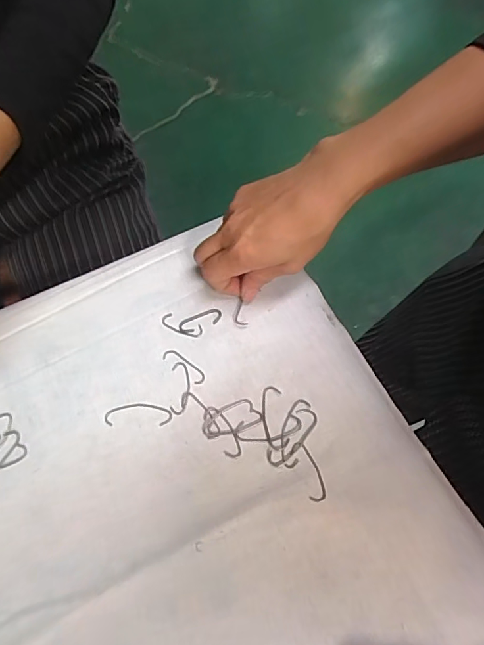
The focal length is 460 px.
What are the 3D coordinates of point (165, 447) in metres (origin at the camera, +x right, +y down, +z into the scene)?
(-0.055, 0.090, 0.327)

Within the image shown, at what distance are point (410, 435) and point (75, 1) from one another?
0.40 metres

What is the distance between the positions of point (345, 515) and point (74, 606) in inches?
7.14

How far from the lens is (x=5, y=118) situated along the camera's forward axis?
0.909 feet

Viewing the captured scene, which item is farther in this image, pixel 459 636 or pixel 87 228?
pixel 87 228

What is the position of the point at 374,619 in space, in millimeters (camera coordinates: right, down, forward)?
(81, 182, 281)

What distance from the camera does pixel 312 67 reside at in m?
1.83

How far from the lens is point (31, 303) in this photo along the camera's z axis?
1.246 ft

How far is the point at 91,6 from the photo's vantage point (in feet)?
1.14

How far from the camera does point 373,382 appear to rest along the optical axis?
0.35 metres

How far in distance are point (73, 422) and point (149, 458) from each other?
0.06 meters

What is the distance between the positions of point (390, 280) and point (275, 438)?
1042mm

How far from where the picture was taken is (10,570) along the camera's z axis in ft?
0.98

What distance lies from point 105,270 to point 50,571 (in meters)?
0.23

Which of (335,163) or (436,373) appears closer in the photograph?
(335,163)

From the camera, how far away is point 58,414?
341mm

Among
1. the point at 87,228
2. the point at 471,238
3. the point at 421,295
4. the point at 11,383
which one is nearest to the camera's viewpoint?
the point at 11,383

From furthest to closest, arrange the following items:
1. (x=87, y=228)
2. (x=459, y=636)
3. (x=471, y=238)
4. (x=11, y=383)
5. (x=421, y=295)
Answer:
(x=471, y=238) > (x=421, y=295) > (x=87, y=228) > (x=11, y=383) > (x=459, y=636)

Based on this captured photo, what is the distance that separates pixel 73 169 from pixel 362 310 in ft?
3.19

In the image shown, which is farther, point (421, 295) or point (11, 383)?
point (421, 295)

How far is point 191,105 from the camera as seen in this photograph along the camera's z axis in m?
1.65

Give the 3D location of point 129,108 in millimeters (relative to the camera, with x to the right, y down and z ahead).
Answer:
(-447, -853, 1824)

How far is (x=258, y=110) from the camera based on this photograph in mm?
1694
